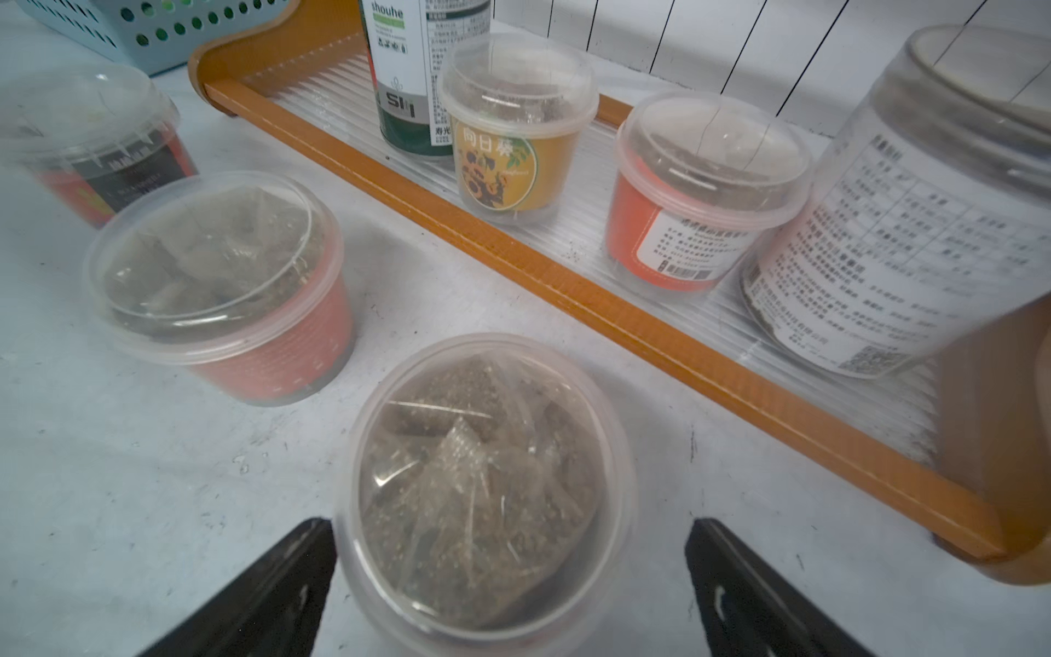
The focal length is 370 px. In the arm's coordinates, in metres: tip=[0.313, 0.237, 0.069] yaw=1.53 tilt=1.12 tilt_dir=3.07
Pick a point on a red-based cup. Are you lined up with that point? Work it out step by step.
Red-based cup: pixel (217, 293)
Where the gripper would land, going straight down: (513, 538)
Offset right in the image ≈ -0.100 m
Offset up in the image ≈ 0.064 m
Image right, in the arm's axes = (cos(yaw), sin(yaw)) = (cos(1.53), sin(1.53)) = (0.041, 0.999)
Image up, in the arm's axes = (-sin(yaw), cos(yaw)) = (-0.999, 0.041)
Move = offset right · image right + offset up · image up = -0.100 · (0.041, 0.999) + 0.064 · (-0.999, 0.041) = (-0.068, -0.097) m
Target = tip + move = (0.313, 0.237) + (-0.068, -0.097) = (0.245, 0.140) m
Length of the move = √((-0.068)² + (-0.097)²) = 0.118 m
Lined up (within 0.02 m)? 0.118 ≥ 0.02, so no
